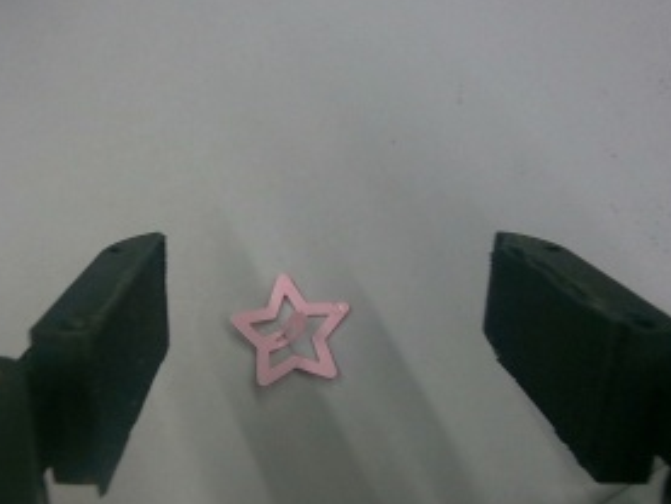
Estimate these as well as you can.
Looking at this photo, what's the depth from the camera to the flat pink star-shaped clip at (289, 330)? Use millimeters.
136 mm
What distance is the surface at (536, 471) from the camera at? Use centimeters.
12.7 cm
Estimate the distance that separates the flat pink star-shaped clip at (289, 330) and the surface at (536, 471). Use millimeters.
66 mm
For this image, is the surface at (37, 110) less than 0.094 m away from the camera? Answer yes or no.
no
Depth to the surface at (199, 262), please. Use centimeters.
14.1 cm
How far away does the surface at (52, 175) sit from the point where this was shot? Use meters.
0.149 m
